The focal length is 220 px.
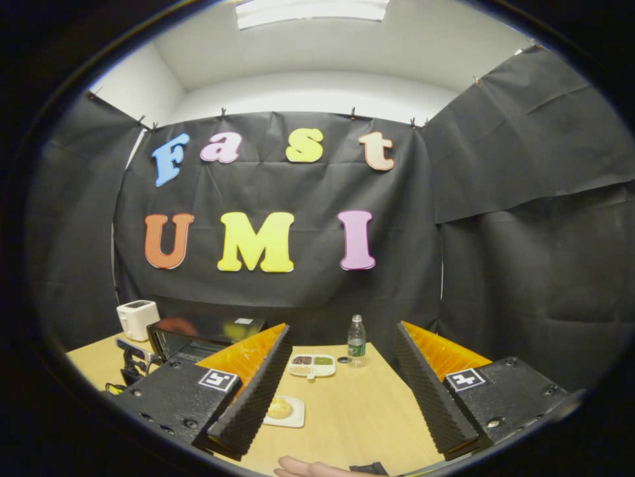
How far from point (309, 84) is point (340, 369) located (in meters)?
2.050

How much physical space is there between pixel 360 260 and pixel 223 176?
2.757ft

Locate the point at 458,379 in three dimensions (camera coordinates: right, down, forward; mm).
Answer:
(57, 67, 55)

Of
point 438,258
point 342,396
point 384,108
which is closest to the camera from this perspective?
point 342,396

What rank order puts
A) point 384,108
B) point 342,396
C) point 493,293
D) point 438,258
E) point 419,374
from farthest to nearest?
point 384,108 → point 438,258 → point 493,293 → point 342,396 → point 419,374

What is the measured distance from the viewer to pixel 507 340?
0.431 m

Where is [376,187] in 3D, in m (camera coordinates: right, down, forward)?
(0.299, -0.297, 1.032)

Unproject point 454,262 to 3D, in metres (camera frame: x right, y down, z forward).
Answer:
(0.627, 0.121, 0.825)

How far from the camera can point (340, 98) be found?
1292 millimetres

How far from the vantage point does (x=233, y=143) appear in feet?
3.391

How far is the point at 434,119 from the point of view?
0.951 metres

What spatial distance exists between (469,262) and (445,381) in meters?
0.881

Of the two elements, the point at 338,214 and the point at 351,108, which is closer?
the point at 338,214

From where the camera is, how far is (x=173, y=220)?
0.888 metres

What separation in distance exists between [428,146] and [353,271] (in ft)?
3.155

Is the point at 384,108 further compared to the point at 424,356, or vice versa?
the point at 384,108

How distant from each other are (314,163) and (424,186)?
61.8 cm

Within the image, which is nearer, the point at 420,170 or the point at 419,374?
the point at 419,374

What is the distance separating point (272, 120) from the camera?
1.100m

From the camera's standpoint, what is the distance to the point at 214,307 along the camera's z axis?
2.743ft

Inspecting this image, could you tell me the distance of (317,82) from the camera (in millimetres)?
1329

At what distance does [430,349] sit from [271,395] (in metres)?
0.095

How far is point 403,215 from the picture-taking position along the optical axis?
3.320 ft
